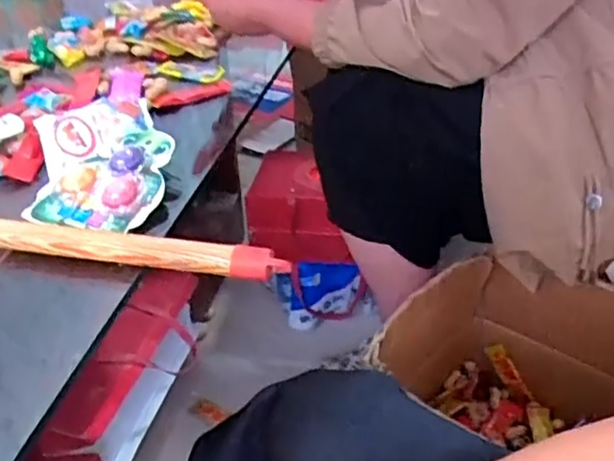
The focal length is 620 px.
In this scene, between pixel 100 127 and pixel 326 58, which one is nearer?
pixel 100 127

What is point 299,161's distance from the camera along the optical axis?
1.079 metres

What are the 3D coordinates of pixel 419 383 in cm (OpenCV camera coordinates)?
(16.6, 22.6, 91.8)

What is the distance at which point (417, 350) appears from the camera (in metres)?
0.894

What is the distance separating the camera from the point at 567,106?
0.702 meters

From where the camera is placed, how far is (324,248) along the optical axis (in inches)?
39.86

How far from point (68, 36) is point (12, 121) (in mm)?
400

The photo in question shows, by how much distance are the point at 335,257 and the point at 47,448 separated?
1.639 feet

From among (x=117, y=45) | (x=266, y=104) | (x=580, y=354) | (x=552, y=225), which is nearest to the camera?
(x=552, y=225)

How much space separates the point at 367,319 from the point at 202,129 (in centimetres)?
44.4

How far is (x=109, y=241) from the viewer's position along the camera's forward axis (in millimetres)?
514

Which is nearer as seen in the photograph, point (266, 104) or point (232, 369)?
point (232, 369)

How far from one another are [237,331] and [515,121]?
61.8 centimetres

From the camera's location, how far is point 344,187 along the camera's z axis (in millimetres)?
846

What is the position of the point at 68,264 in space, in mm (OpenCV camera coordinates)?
(-209, 30, 544)

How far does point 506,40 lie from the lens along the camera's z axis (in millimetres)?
678

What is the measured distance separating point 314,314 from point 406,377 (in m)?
0.230

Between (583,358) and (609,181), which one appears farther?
(583,358)

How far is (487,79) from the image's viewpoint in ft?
2.301

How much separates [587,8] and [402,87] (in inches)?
8.24

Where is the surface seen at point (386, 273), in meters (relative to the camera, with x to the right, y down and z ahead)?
(0.107, 0.058, 0.836)

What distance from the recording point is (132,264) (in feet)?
1.681

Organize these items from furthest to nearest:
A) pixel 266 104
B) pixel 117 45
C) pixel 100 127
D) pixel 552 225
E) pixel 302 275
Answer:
pixel 266 104 → pixel 302 275 → pixel 117 45 → pixel 552 225 → pixel 100 127
